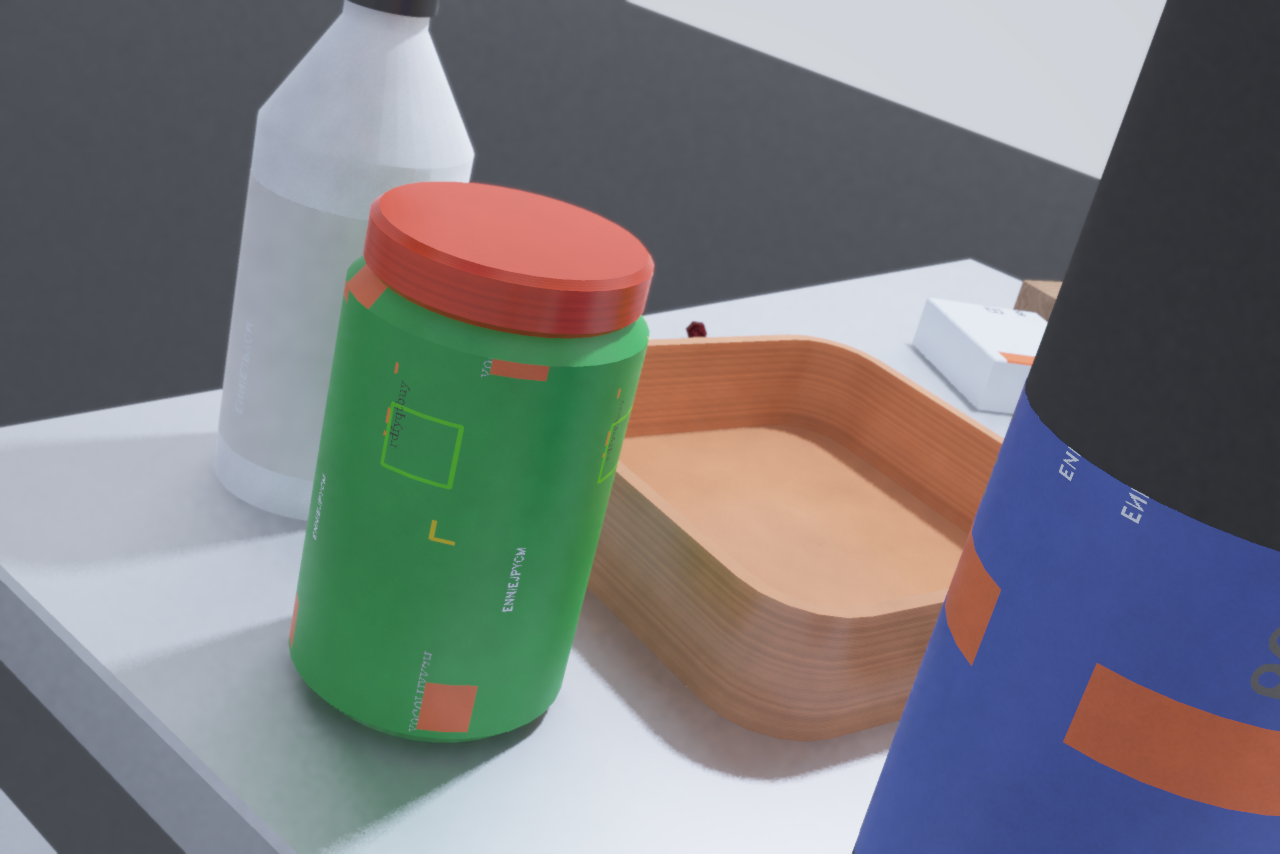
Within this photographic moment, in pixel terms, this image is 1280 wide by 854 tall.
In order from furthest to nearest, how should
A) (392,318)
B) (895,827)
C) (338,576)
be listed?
(338,576), (392,318), (895,827)

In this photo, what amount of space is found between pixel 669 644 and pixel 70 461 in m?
0.206

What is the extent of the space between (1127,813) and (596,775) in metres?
0.169

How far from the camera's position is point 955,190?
447.7 centimetres

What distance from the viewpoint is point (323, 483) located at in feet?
1.240

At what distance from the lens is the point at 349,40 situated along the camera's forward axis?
43.8cm

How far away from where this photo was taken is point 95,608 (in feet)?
1.355

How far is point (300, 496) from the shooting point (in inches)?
18.85

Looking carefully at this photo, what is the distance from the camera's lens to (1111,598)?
0.256 metres

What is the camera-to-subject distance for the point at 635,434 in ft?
1.954

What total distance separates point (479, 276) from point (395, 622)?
0.310 feet

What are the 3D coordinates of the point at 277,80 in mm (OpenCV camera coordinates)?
(-933, -892, 3777)

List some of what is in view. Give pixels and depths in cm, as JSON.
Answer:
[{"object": "bottle", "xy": [314, 227], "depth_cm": 44.2}]

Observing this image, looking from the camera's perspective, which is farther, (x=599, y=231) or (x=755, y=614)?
(x=755, y=614)

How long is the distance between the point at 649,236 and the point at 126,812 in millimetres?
2179

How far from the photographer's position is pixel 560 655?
40.2cm

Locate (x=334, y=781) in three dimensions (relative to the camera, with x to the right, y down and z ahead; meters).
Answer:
(-0.077, 0.090, 0.371)

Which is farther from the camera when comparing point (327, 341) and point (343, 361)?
point (327, 341)
